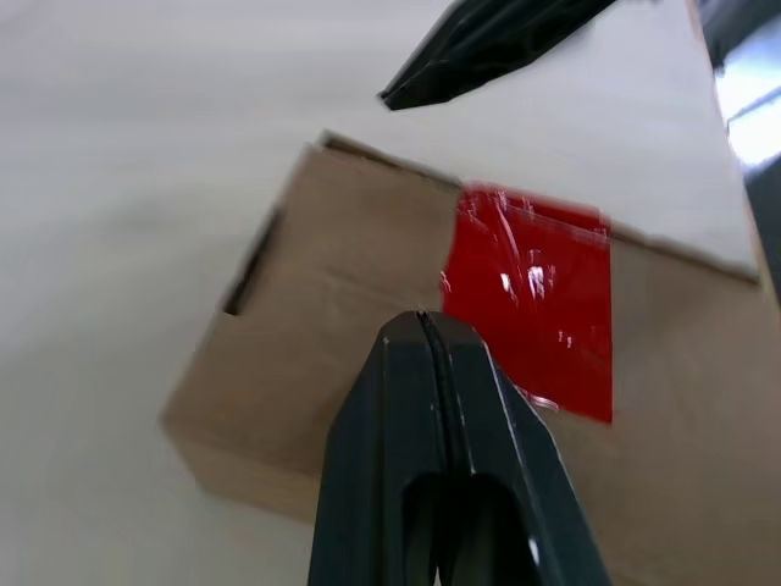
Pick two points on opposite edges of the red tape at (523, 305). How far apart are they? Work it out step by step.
Real span ≈ 3.8 cm
Edges: (443, 305), (610, 305)
Span in pixels = 610 - 443 = 167 px
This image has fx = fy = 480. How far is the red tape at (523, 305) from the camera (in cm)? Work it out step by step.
Distance = focal length × real span / span in pixels = 480 × 3.8 / 167 = 10.9 cm
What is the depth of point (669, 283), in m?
0.120
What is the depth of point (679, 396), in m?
0.104
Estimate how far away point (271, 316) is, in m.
0.101
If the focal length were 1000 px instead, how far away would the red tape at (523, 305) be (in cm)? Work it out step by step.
Distance = focal length × real span / span in pixels = 1000 × 3.8 / 167 = 22.8 cm
